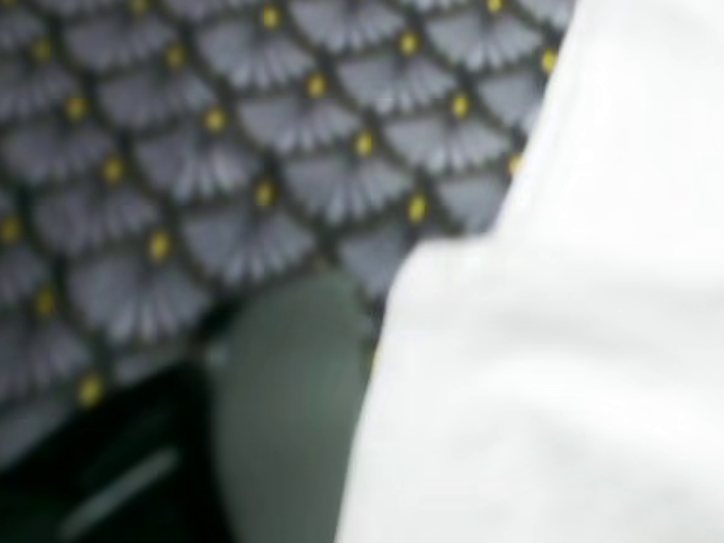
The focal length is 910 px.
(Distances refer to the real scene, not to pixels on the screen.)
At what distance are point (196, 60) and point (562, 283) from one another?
124mm

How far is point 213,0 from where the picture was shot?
0.944ft

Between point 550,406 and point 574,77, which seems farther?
point 574,77

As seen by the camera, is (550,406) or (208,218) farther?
(208,218)

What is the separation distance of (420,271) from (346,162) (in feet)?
0.130

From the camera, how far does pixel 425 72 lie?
25.8 cm

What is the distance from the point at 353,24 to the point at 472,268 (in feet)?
0.295

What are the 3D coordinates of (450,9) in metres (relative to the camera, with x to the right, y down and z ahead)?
(0.027, -0.074, 0.270)

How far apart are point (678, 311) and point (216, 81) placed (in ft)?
0.461

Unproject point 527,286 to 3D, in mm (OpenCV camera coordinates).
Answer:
(39, 3, 213)

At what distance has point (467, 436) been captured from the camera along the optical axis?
19.6 cm

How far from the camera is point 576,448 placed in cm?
18.8

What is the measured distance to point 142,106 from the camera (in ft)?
0.885

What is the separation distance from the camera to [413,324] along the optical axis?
21.4 cm

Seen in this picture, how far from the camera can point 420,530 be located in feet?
0.613

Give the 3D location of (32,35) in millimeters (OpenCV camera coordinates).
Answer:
(-87, -64, 294)

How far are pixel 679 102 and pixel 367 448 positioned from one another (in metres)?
0.122

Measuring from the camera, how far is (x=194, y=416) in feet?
0.266

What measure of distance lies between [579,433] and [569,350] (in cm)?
2.1

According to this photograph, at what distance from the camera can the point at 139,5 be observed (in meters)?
0.292
